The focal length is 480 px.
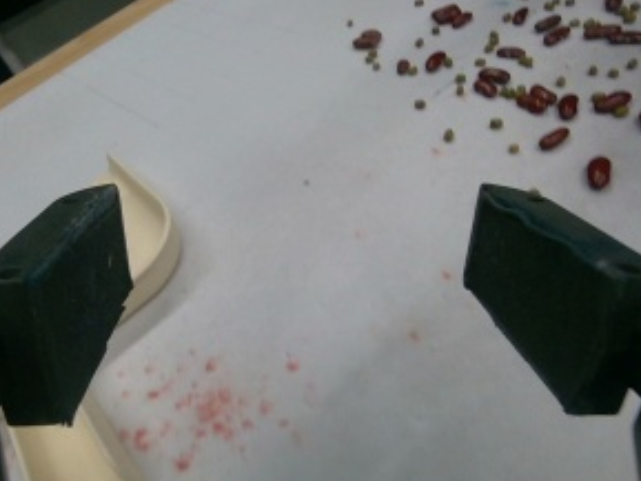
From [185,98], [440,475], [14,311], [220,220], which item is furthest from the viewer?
[185,98]

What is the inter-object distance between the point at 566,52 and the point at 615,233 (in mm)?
123

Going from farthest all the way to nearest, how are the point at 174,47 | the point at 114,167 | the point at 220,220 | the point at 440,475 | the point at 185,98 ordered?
the point at 174,47, the point at 185,98, the point at 114,167, the point at 220,220, the point at 440,475

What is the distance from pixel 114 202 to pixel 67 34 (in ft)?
5.785

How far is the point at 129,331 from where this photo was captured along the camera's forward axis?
0.199 m

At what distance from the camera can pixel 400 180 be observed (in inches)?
9.02

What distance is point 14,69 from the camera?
1409 millimetres

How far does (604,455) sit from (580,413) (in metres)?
0.080

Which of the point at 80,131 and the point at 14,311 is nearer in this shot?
the point at 14,311

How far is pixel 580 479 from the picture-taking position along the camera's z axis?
142 millimetres

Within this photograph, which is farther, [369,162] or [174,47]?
[174,47]

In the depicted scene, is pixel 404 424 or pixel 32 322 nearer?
pixel 32 322

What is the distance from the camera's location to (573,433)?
0.150 metres

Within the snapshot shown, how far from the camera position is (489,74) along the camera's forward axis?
26.1cm

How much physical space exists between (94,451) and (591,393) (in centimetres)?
16.0

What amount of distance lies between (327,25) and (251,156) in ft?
0.443

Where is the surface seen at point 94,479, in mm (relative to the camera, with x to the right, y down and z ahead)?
(-79, 84, 159)

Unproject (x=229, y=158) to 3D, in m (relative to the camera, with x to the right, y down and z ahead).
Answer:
(-0.051, -0.045, 0.263)

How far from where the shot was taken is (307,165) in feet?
0.813

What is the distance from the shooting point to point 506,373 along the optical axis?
16.4 cm

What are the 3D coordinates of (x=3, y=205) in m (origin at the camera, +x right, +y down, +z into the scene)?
(-0.193, -0.022, 0.275)

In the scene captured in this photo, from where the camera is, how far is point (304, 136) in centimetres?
26.3
